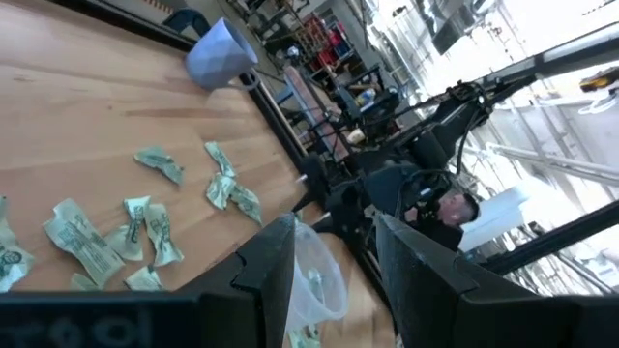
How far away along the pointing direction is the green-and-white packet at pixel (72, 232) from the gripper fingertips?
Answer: 8.8 centimeters
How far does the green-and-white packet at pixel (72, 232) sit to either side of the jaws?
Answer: 17.3 centimeters to the left
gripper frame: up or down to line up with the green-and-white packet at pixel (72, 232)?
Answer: down
